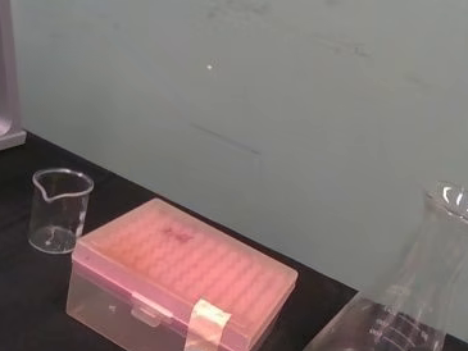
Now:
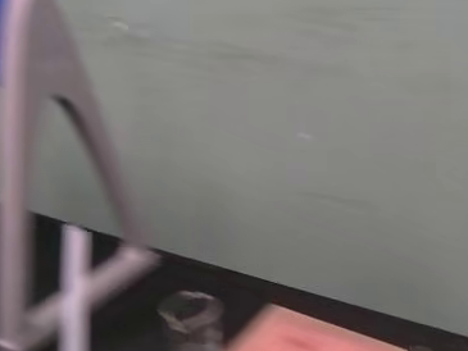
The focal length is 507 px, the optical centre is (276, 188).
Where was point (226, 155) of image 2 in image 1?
[122, 66]
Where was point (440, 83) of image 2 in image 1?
[353, 49]
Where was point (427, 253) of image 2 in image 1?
[299, 209]
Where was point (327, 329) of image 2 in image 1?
[207, 229]
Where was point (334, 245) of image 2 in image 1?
[211, 184]
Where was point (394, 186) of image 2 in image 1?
[285, 138]
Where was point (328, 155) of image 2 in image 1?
[229, 92]
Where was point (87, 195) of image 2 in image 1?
out of view
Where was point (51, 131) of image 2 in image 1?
out of view
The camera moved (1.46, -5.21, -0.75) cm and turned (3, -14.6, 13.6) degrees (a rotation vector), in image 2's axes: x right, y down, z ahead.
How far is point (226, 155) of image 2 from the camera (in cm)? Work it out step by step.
Same point in image 1: (122, 66)
Lens distortion: small
Corrected for the turn = (122, 66) rotated by (-3, 14.6, -13.6) degrees = (236, 121)
Shift in y = 121 - 155 = -34 px
Pixels from centre = 121 - 188 = -67 px
Depth = (focal length * move down - pixels from centre * move ahead) / shift = (507 * (-5.21) - (-67) * (-0.75)) / (-34) = (-2641.47 - 50.25) / (-34) = -2691.72 / (-34) = 79.2 cm
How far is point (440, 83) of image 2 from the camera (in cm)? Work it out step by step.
Same point in image 1: (353, 49)
Lens distortion: small
Corrected for the turn = (353, 49) rotated by (-3, 14.6, -13.6) degrees = (455, 38)
Shift in y = 38 - 83 = -45 px
Pixels from centre = 38 - 188 = -150 px
Depth = (focal length * move down - pixels from centre * move ahead) / shift = (507 * (-5.21) - (-150) * (-0.75)) / (-45) = (-2641.47 - 112.5) / (-45) = -2753.97 / (-45) = 61.2 cm
